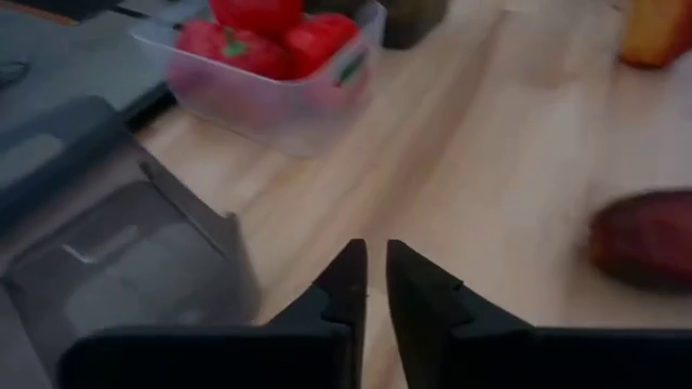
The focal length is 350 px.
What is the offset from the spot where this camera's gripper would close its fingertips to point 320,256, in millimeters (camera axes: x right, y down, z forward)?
(-30, 22, 136)

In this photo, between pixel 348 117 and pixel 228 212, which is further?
pixel 348 117

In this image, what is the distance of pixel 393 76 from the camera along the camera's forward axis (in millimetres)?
374

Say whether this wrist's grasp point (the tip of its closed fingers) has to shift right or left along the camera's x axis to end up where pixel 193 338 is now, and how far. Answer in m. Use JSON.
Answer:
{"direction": "left", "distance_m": 0.025}

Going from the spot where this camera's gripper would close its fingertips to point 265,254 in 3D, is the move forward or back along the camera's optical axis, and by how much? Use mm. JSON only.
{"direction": "forward", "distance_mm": 140}

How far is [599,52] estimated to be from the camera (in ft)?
1.238

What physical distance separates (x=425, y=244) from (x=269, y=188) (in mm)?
132

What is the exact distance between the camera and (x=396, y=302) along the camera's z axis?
90mm

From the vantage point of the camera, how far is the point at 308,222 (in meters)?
0.264

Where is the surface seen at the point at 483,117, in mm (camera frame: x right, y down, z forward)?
(126, -75, 324)

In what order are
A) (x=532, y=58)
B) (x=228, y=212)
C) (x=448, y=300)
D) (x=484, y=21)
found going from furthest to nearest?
1. (x=484, y=21)
2. (x=532, y=58)
3. (x=228, y=212)
4. (x=448, y=300)

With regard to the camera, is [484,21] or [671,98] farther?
[484,21]

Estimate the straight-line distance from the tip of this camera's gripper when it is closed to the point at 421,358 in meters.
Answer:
0.040

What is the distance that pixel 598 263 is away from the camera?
0.700 ft

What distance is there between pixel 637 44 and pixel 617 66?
2.4 centimetres

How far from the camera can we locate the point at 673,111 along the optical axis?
0.313m

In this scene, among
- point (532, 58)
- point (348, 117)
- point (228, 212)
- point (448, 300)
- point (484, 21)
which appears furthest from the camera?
point (484, 21)

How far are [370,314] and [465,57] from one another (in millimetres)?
307

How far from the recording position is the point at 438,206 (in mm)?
265

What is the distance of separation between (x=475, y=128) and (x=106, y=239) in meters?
0.318

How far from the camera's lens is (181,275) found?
243mm

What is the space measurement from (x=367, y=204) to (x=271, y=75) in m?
0.133

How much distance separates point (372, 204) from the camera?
270mm

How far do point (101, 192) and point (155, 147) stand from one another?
0.068 m

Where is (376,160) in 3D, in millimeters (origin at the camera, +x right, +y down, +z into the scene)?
(24, -32, 299)

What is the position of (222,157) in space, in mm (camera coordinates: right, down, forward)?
(-113, -37, 314)
